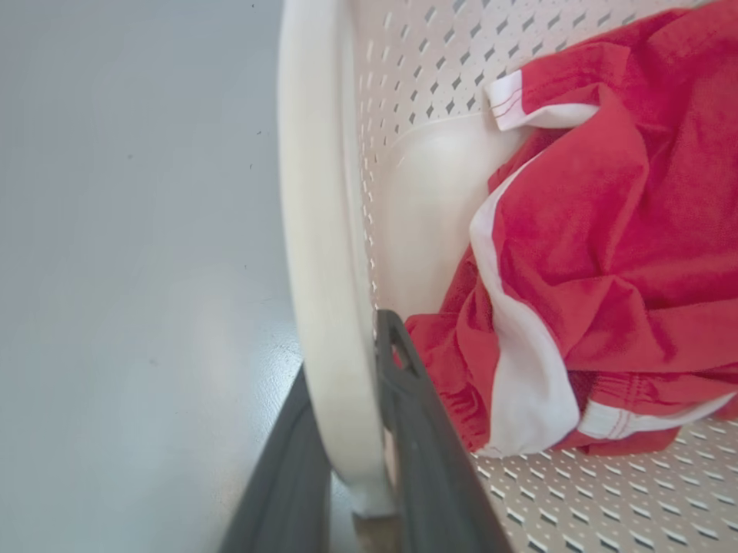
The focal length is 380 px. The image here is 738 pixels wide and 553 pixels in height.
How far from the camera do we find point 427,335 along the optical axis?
194 millimetres

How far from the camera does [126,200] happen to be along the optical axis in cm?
34.7

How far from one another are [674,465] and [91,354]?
43.8 cm

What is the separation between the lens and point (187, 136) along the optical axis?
348 millimetres

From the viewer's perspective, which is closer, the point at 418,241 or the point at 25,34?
the point at 418,241

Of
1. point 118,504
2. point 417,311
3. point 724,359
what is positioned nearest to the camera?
point 724,359

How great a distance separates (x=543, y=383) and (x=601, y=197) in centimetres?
8.7

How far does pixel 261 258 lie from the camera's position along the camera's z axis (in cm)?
34.8

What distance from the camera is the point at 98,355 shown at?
34.3 centimetres

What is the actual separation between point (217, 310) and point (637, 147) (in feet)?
1.07

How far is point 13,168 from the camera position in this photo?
0.34 m

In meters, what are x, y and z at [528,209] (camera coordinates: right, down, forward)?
(0.073, -0.031, 0.173)

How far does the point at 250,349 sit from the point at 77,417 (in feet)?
0.57

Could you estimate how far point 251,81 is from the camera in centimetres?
34.7

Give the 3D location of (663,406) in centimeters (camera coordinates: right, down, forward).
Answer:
(13.0, 5.8, 16.5)

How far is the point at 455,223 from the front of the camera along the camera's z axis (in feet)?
0.74

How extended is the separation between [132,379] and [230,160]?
0.727 feet

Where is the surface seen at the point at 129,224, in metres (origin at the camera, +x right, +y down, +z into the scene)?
(-0.225, -0.049, 0.347)

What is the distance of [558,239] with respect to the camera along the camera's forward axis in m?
0.17

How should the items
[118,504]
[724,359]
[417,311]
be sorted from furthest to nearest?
[118,504] → [417,311] → [724,359]

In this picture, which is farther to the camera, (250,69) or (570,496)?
(250,69)

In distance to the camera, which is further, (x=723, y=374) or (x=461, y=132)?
(x=461, y=132)

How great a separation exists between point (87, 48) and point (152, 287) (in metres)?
0.24
